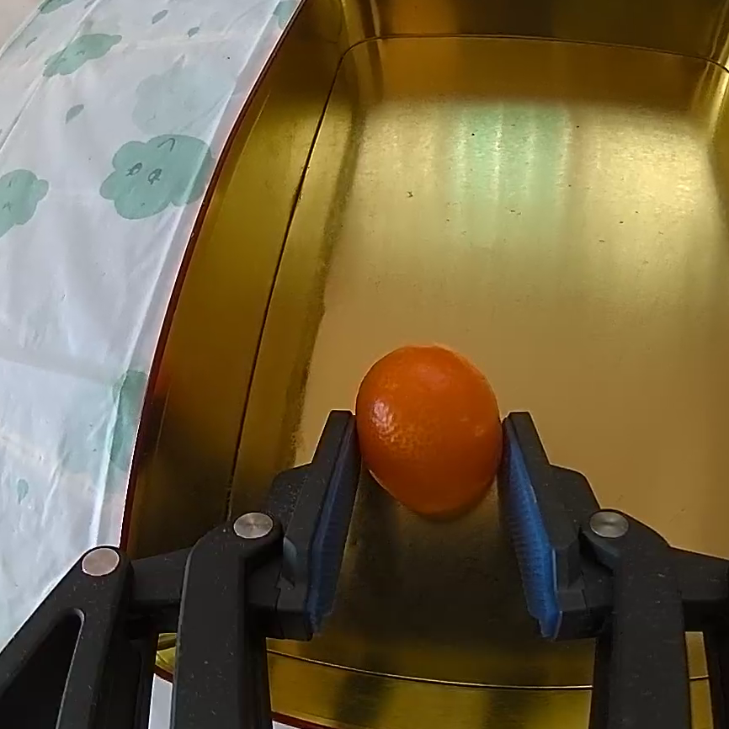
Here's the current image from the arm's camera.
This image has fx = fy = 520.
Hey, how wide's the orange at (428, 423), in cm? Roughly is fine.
About 3 cm
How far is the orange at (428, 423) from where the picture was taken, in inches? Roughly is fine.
About 4 in
